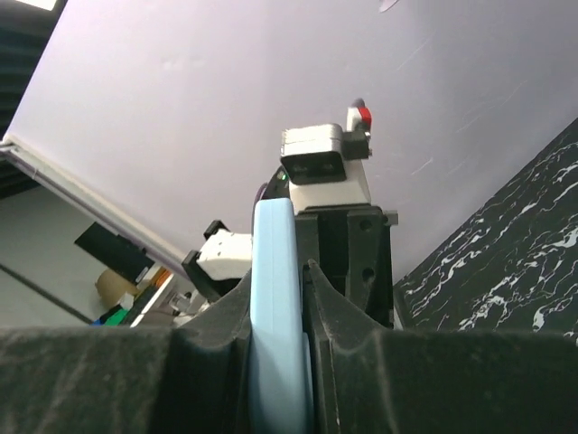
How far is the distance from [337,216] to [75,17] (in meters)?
0.80

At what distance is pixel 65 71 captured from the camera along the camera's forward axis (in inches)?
30.25

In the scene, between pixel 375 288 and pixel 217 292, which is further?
pixel 217 292

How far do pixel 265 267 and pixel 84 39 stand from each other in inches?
34.31

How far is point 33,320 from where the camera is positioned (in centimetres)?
255.2

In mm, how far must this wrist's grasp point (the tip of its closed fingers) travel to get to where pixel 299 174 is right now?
115

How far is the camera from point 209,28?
2.363 feet

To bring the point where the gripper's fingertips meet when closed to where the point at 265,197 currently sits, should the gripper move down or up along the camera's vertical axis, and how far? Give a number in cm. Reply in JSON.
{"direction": "up", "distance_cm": 4.1}

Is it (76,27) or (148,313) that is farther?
(148,313)

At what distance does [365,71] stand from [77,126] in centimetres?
65.8

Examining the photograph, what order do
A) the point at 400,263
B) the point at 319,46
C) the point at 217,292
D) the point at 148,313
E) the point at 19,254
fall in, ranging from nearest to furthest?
the point at 217,292, the point at 319,46, the point at 400,263, the point at 148,313, the point at 19,254

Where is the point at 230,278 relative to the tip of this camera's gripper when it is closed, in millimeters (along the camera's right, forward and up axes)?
(-87, 383, -66)

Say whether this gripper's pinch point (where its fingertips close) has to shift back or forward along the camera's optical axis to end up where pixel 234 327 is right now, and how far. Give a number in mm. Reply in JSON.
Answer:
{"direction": "back", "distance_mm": 70}

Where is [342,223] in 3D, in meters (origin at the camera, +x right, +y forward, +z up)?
(0.038, 0.251, -0.002)

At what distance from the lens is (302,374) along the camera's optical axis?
0.249 feet

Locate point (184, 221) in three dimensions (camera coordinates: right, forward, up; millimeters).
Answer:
(-259, 876, -3)

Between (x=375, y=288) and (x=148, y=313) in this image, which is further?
(x=148, y=313)

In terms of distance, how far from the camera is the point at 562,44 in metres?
0.69

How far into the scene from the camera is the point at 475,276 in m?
0.65

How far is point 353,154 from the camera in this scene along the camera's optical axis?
0.778ft

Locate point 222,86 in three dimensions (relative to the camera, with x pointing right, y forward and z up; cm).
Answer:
(-14.4, 75.9, 28.8)

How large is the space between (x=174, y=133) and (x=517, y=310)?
0.74 metres

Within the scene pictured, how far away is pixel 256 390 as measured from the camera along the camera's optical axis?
0.241 ft

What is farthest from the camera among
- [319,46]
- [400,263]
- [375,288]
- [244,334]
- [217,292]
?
[400,263]

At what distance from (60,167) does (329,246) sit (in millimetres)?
842

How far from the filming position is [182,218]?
872mm

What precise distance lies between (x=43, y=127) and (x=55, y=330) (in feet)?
3.22
